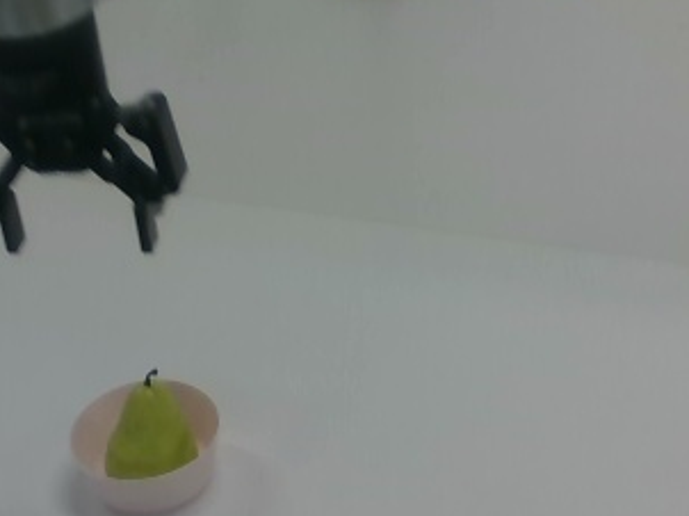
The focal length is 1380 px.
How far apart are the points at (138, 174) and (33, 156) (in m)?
0.067
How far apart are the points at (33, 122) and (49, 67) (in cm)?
5.9
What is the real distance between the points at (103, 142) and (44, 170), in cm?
4.6
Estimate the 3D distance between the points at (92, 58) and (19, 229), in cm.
15.1
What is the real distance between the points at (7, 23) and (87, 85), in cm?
6.6
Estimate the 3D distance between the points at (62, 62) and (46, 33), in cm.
2.4
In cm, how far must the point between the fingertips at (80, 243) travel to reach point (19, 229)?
4.4
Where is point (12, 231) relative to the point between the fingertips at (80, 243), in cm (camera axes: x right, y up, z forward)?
-4.5, 0.7, -0.1
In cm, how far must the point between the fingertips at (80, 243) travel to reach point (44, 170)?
6.4
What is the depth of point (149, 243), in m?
0.884
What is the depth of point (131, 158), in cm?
86.7
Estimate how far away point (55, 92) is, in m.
0.806
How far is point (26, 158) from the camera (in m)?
0.855
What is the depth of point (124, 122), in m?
0.841
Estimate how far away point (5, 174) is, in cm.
86.7
